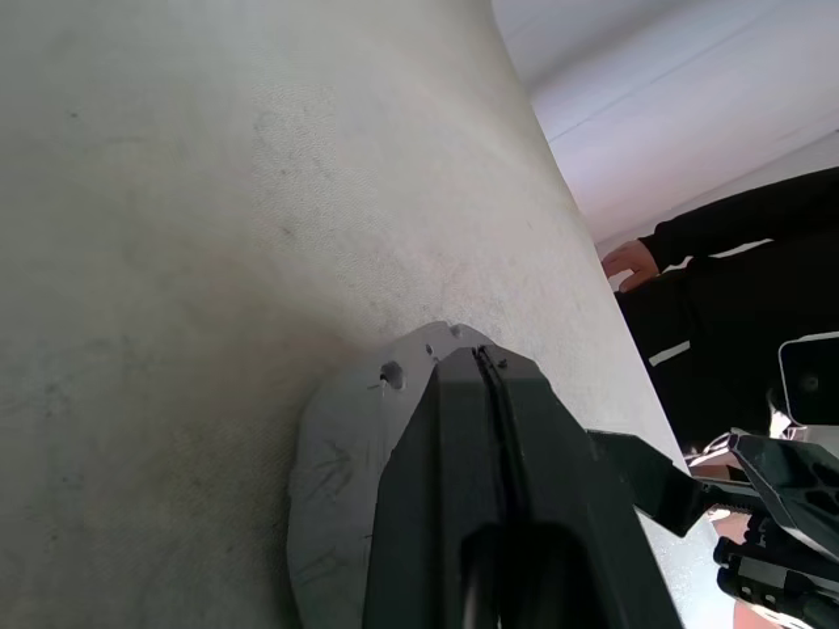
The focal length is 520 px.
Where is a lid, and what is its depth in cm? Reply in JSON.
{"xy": [344, 452], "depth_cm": 11.3}
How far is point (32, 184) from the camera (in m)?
0.098
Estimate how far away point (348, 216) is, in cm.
18.5
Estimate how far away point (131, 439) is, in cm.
9.2
